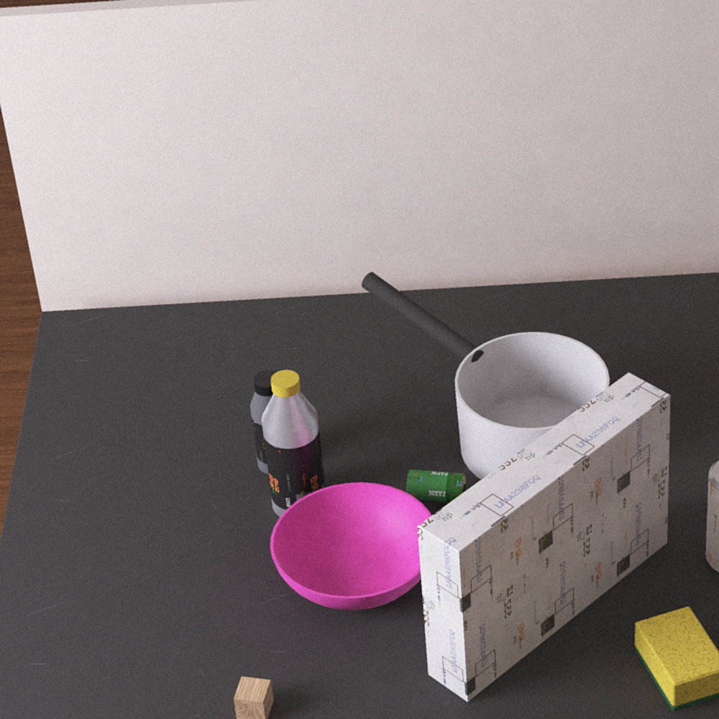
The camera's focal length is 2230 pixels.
<question>how far the bottle at (291, 443) from the pot at (506, 382)
Give it in centimeters. No need to be exact. Format: JSON</question>
<answer>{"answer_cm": 31}</answer>
<question>Report the depth value at the bottle at (291, 443). Give it in centimeters. No need to be exact. Format: JSON</question>
<answer>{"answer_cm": 238}</answer>
<question>What's the camera depth reading for the pot at (506, 382)? Give it in centimeters. No need to be exact. Format: JSON</question>
<answer>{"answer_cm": 256}</answer>
<question>Need depth of the bowl at (350, 545) from the camera. Give it in centimeters. No need to be exact. Format: JSON</question>
<answer>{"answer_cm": 241}</answer>
<question>Could you estimate how far pixel (569, 310) is from the camera? Give it in centimeters. No need to be exact. Format: JSON</question>
<answer>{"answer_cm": 271}</answer>
<question>Please verify whether the lens is less than 400 cm from the box at (545, 535). Format: JSON</question>
<answer>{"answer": true}</answer>
